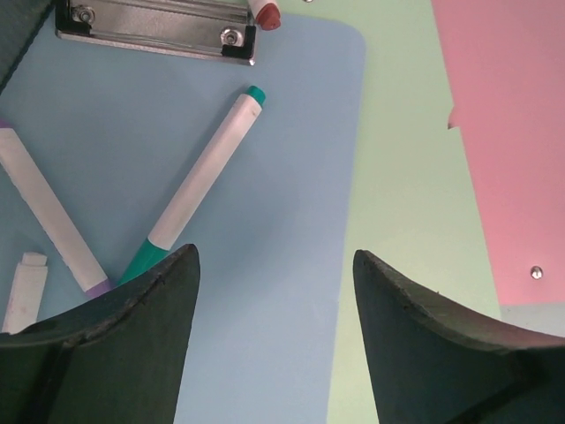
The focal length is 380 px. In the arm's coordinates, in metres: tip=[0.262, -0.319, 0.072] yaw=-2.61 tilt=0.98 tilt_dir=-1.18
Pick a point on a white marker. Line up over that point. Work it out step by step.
White marker: pixel (29, 278)
Where the gripper would land: (254, 254)
Gap right in the picture ~ -0.106 m
Gap up in the picture ~ -0.009 m
Picture right, in the arm's axes = (cos(yaw), sin(yaw)) = (cos(-2.61), sin(-2.61)) = (-0.862, -0.507)
Picture up, in the arm's axes = (-sin(yaw), cos(yaw)) = (0.507, -0.862)
Move = gap right * picture right + gap up * picture up = -0.106 * (-0.862, -0.507) + (-0.009) * (0.507, -0.862) = (0.087, 0.061) m
Target = tip + move = (0.262, -0.319) + (0.087, 0.061) = (0.349, -0.258) m
Length of the move = sqrt(0.087**2 + 0.061**2) = 0.106 m
Lined up already (within 0.02 m)? 0.106 >= 0.02, so no
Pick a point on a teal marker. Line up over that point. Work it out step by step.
Teal marker: pixel (245, 110)
Where the gripper would land: (254, 254)
Gap right in the picture ~ -0.006 m
Gap up in the picture ~ 0.072 m
Picture right, in the arm's axes = (cos(yaw), sin(yaw)) = (cos(-2.61), sin(-2.61)) = (-0.862, -0.507)
Picture up, in the arm's axes = (-sin(yaw), cos(yaw)) = (0.507, -0.862)
Move = gap right * picture right + gap up * picture up = -0.006 * (-0.862, -0.507) + 0.072 * (0.507, -0.862) = (0.042, -0.059) m
Target = tip + move = (0.262, -0.319) + (0.042, -0.059) = (0.304, -0.378) m
Length of the move = sqrt(0.042**2 + (-0.059)**2) = 0.072 m
Lined up already (within 0.02 m)? 0.072 >= 0.02, so no
